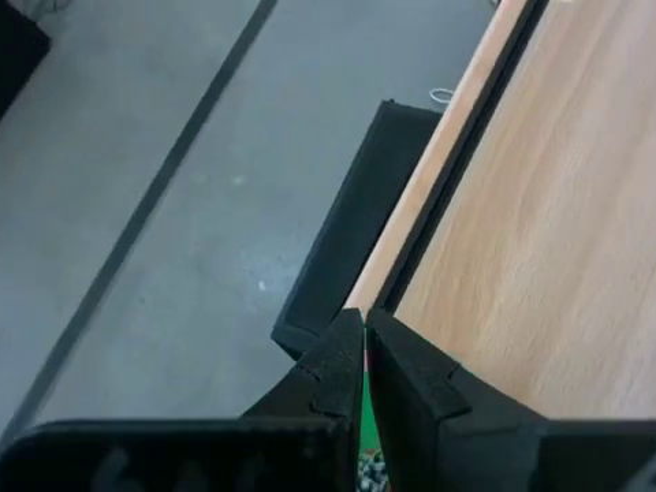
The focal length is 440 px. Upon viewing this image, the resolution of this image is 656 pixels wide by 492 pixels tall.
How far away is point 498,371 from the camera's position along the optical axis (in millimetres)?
225

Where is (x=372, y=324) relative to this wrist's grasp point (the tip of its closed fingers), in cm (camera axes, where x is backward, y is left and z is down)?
(1.5, 0.0, -0.3)

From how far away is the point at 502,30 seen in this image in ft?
1.007

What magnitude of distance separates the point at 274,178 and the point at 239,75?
445 mm

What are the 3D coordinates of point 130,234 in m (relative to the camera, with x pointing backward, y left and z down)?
(-1.450, 0.653, -0.038)

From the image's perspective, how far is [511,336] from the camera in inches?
9.00

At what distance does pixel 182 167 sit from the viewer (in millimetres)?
1470

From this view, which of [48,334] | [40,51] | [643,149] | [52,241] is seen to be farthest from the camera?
[40,51]

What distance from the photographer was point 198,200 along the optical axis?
1.402m

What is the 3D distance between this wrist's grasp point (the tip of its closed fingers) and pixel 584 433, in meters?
0.076

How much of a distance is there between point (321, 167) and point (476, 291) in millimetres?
1086

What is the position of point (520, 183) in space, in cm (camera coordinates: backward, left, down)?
(-25.2, -10.9, -3.5)

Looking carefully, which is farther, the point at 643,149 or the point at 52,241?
the point at 52,241

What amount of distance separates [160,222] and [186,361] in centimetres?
46.8

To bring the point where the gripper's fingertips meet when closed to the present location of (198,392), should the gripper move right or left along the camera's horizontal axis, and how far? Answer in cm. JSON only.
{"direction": "left", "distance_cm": 36.0}

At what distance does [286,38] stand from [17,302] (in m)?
1.303

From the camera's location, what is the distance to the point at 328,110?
4.432 feet

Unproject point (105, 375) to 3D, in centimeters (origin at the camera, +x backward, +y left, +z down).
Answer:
(-130.5, 66.5, 38.6)

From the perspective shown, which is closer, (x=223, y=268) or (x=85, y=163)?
(x=223, y=268)

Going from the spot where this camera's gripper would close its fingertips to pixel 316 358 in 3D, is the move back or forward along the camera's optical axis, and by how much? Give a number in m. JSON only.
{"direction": "back", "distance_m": 0.033}

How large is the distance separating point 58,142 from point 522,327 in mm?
1938

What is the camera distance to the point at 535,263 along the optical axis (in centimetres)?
23.6

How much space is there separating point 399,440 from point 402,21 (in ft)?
4.934

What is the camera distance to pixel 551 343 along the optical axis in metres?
0.222

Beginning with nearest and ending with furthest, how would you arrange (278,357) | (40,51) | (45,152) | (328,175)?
(278,357) < (328,175) < (45,152) < (40,51)

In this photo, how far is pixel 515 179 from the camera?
253mm

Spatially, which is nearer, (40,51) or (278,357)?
(278,357)
